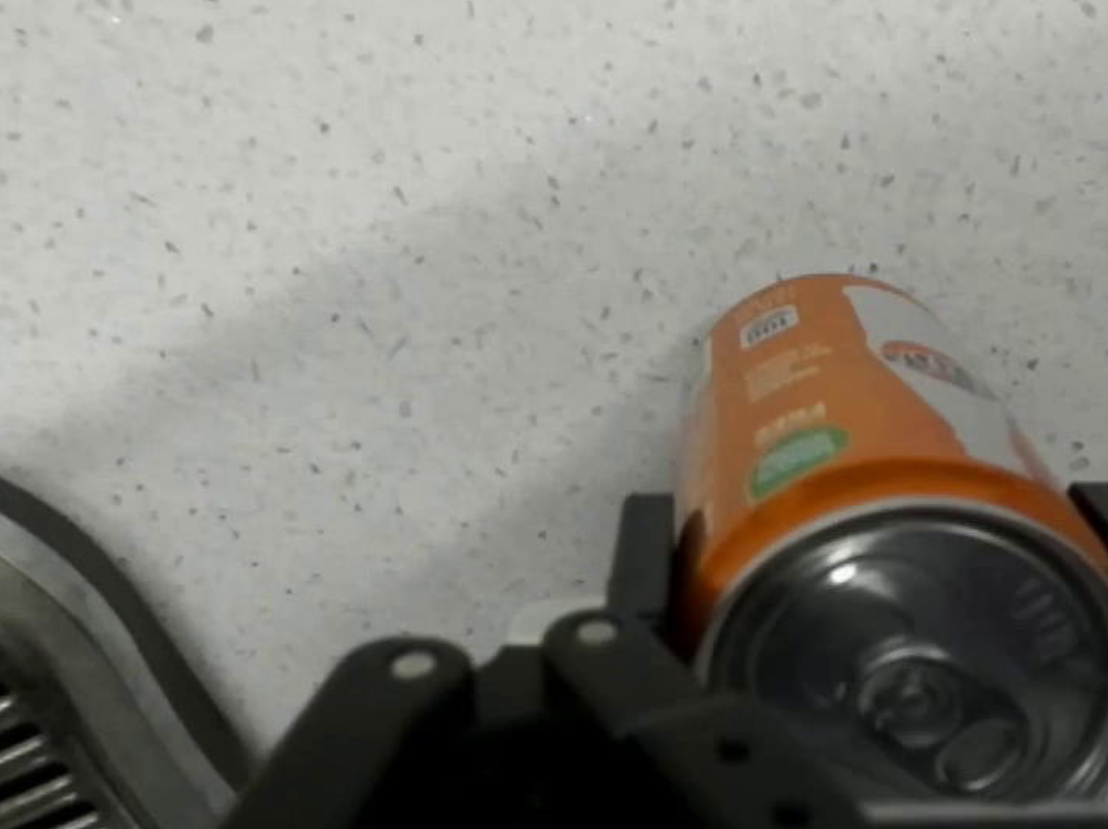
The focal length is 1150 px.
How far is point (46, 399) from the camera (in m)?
0.252
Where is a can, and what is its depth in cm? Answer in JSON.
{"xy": [898, 586], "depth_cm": 13.7}
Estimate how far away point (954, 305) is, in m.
0.231
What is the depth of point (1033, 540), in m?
0.135
